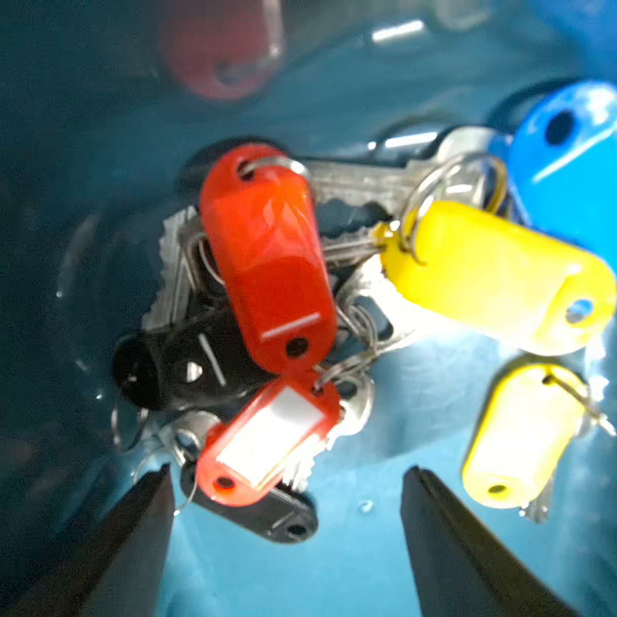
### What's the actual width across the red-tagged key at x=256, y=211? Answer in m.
0.021 meters.

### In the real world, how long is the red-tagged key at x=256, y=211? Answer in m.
0.047 meters.

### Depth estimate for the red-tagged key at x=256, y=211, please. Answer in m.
0.066 meters.

